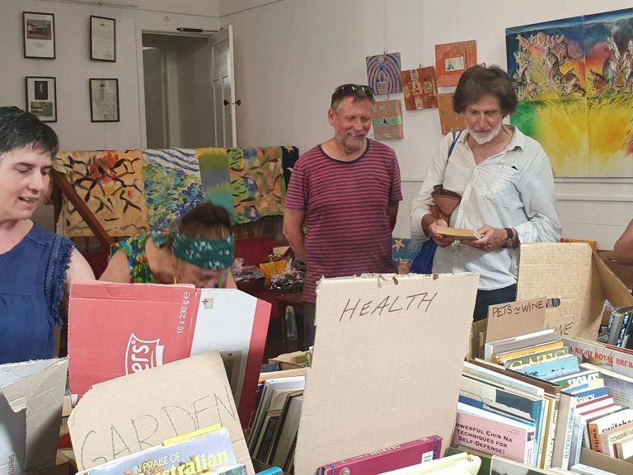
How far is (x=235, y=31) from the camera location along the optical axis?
8.09 meters

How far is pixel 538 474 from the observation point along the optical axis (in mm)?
1309

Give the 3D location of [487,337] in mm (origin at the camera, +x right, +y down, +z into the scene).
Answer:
(439, 257, 1846)

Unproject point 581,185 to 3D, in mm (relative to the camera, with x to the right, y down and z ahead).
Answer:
(1745, -339, 4730)

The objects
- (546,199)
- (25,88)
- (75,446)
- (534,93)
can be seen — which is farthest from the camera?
(25,88)

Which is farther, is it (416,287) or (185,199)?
(185,199)

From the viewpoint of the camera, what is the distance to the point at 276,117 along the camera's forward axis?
7.54m

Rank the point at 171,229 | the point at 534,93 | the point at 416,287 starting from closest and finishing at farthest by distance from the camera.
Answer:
the point at 416,287
the point at 171,229
the point at 534,93

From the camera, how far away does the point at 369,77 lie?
6301 millimetres

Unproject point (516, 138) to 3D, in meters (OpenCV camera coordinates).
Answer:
(0.77, -0.38, 2.77)

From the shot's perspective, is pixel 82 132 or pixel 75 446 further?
pixel 82 132

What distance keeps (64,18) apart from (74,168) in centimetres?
202

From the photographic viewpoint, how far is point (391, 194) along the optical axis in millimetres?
3203

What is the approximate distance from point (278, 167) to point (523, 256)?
5.19m

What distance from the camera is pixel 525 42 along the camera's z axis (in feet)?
16.2

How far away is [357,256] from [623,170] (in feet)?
7.48

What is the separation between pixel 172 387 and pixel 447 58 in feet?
15.7

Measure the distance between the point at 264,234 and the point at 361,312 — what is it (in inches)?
239

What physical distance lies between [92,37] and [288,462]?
22.4 ft

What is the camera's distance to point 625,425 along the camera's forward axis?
1.57 metres

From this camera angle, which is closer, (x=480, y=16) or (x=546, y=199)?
(x=546, y=199)

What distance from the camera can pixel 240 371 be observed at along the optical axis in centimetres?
144

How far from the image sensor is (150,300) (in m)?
1.35
